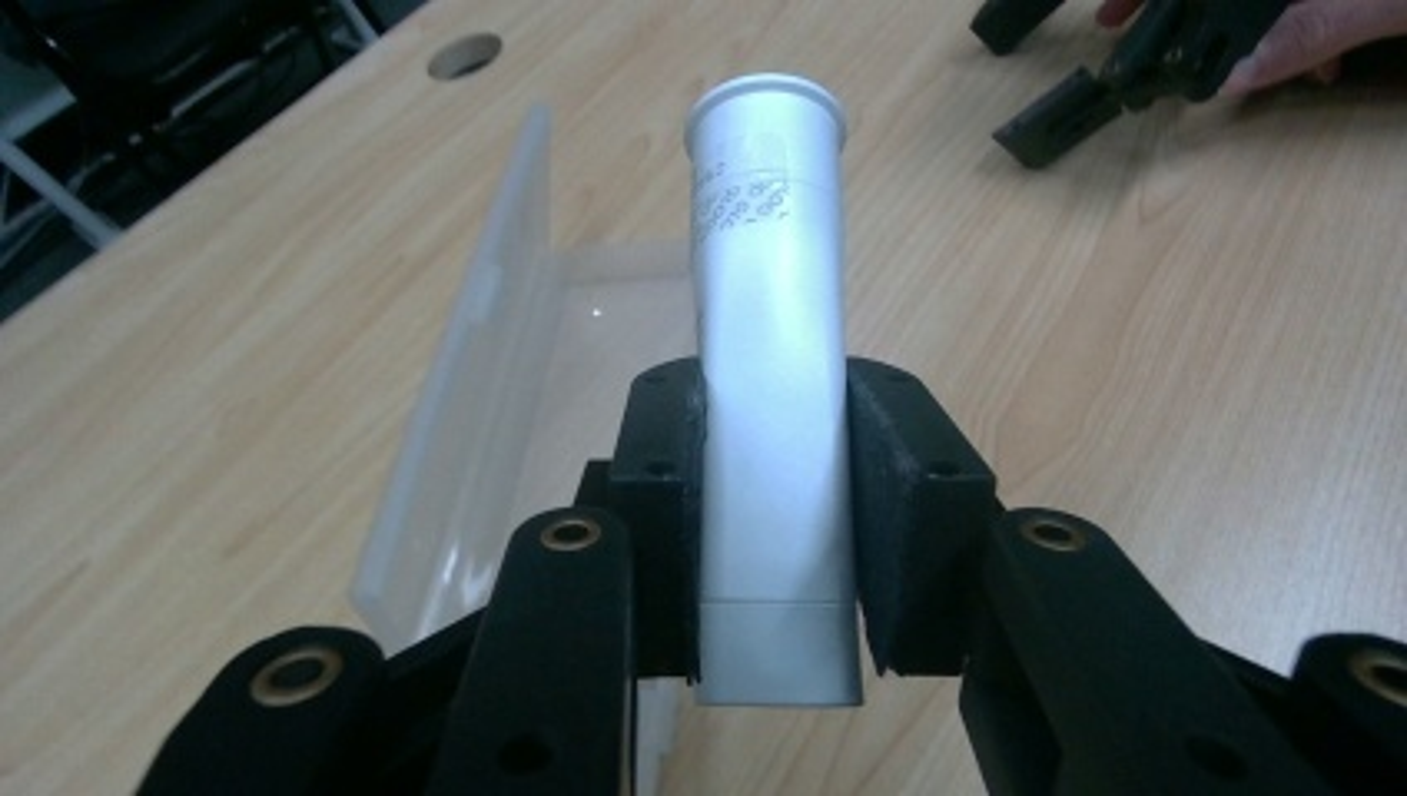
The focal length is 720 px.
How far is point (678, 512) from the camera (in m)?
0.077
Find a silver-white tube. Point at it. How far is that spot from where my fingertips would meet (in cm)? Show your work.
Where the fingertips would meet: at (765, 446), depth ≈ 11.4 cm
Silver-white tube: at (768, 333), depth ≈ 10.0 cm
Ahead = object depth - fingertip depth = 10.0 - 11.4 = -1.4 cm
Right of the fingertips ≈ -0.1 cm
Down from the fingertips ≈ -1.7 cm
Distance = √(ahead² + right² + down²) = √((-1.4)² + (-0.1)² + (-1.7)²) = 2.2 cm
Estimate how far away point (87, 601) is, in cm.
26.8
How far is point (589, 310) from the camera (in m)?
0.299
